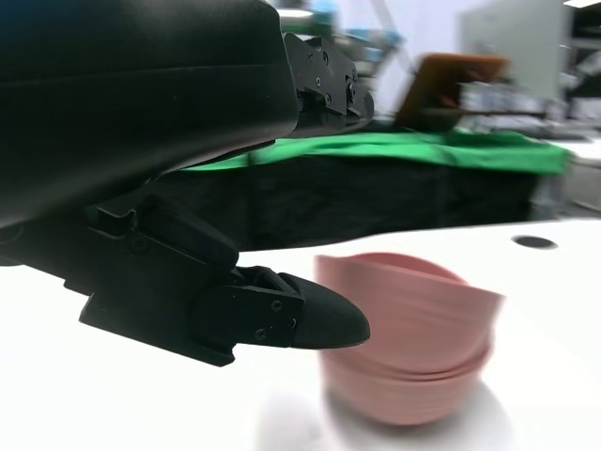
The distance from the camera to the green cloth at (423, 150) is ninety centimetres.
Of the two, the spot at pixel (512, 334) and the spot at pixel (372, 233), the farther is the spot at pixel (372, 233).
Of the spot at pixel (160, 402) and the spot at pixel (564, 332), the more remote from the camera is the spot at pixel (564, 332).
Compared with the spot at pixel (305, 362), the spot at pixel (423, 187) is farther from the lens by sixty-one centimetres.
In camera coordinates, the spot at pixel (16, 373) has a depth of twenty-eight centimetres.
